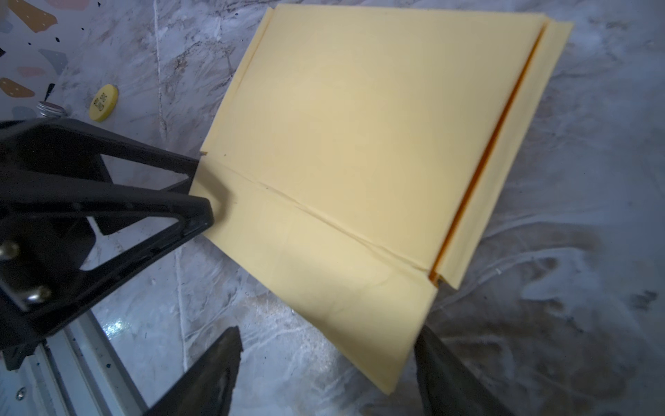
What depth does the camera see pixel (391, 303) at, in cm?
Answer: 8.8 centimetres
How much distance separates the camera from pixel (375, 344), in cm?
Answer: 8.8 centimetres
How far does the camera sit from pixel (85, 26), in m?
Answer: 0.455 metres
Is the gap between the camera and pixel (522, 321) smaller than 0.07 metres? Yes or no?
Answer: No
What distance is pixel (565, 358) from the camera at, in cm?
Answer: 9.6 centimetres
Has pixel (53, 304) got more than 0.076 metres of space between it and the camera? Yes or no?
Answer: Yes
